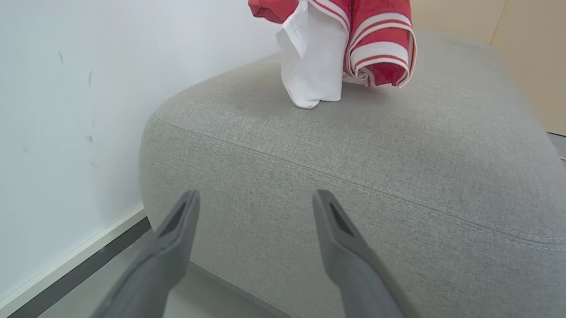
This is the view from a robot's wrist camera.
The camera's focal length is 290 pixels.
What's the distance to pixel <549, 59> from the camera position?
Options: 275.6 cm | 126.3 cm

126.3 cm

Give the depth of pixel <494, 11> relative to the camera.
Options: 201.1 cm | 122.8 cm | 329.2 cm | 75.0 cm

122.8 cm

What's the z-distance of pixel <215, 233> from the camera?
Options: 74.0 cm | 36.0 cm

36.0 cm

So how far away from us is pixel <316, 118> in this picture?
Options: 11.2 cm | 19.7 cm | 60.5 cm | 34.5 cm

34.5 cm

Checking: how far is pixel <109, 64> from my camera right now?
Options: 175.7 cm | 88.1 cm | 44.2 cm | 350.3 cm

44.2 cm

